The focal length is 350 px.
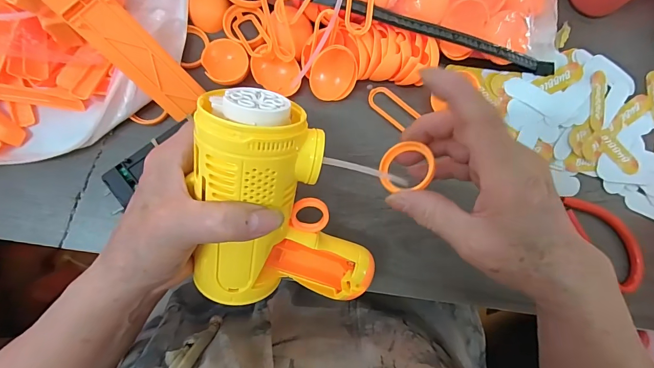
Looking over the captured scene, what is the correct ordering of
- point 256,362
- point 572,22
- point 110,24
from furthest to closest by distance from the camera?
point 572,22, point 110,24, point 256,362

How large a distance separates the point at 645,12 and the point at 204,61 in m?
0.410

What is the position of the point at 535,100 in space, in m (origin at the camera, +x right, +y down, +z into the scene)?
(0.178, -0.072, 0.297)

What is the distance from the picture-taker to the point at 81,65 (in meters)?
0.268

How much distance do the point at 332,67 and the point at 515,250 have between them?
0.626 feet

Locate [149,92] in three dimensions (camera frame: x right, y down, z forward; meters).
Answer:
(-0.131, -0.068, 0.259)

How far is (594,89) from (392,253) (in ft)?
0.750

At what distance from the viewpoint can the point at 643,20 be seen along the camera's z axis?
12.96 inches

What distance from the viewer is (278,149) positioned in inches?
6.88

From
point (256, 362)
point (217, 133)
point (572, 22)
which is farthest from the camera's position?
point (572, 22)

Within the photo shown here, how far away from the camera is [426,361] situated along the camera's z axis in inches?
9.26

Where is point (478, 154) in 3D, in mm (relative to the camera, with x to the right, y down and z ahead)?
(74, -14, 170)

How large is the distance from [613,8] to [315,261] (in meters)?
0.349

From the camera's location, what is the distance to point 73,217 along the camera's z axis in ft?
0.884

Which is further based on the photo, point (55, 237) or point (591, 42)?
point (591, 42)

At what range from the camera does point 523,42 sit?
0.938 feet

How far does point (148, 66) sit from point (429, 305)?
0.365 metres

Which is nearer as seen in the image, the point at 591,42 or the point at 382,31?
the point at 382,31

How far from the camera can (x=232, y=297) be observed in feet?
0.714

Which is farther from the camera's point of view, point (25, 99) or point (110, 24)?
point (25, 99)

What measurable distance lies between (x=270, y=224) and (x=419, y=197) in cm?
8.6

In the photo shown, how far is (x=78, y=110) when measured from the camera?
0.889 feet

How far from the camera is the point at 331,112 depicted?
0.977 feet
